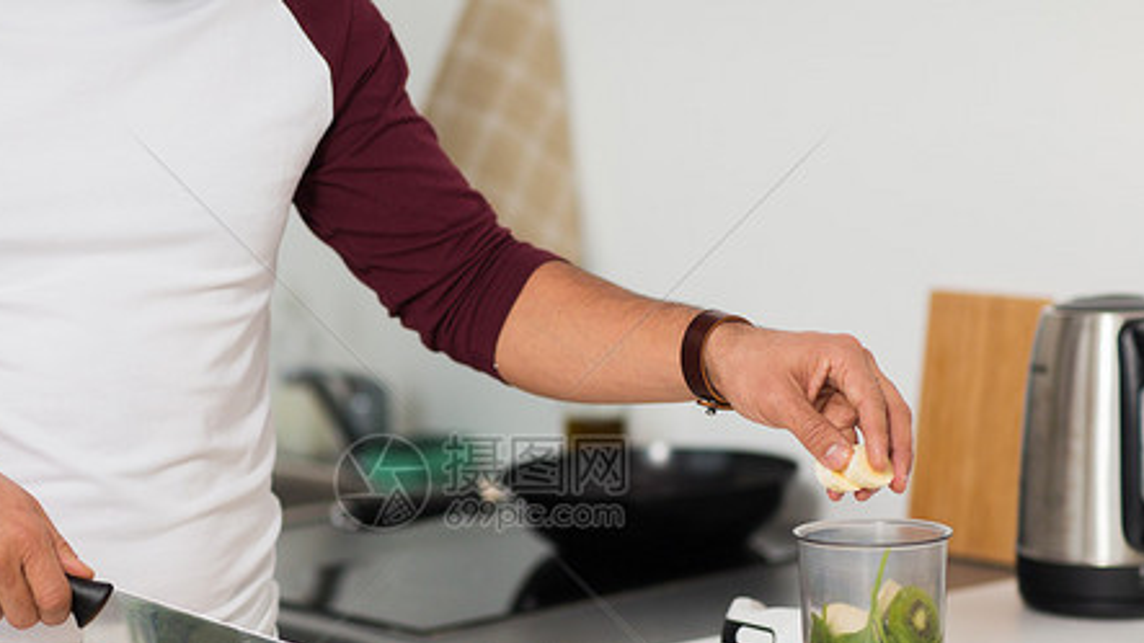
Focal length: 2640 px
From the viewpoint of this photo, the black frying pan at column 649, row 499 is 92.7 in away.
